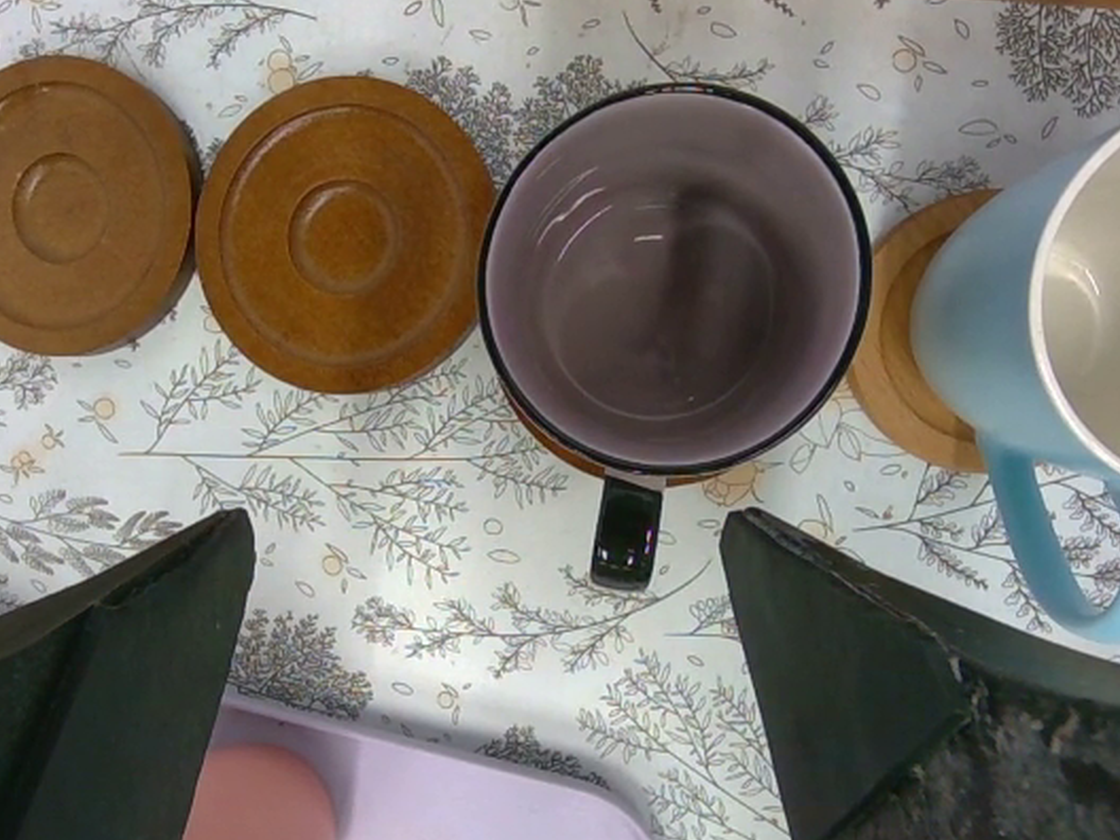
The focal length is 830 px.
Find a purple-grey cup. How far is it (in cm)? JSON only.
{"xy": [675, 266], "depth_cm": 26.9}
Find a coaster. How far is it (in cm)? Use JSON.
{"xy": [344, 208], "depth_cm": 29.0}
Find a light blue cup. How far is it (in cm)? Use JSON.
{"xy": [1080, 245], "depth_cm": 24.7}
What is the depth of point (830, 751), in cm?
10.4
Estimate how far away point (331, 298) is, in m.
0.291
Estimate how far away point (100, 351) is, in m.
0.305
